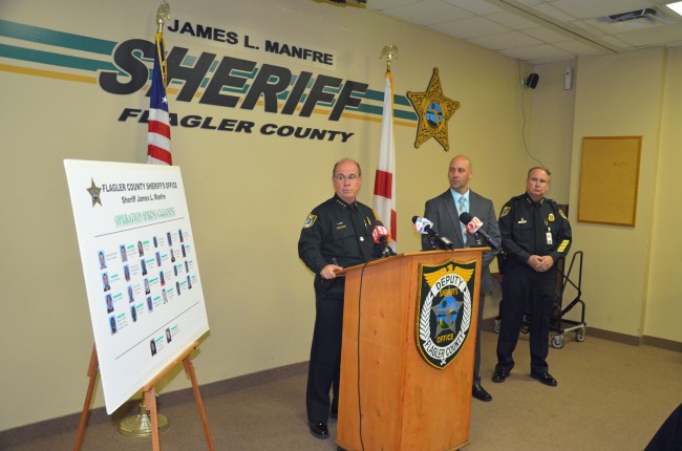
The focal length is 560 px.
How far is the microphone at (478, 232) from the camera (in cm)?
310.5
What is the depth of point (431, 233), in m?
2.822
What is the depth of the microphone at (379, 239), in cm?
290.2
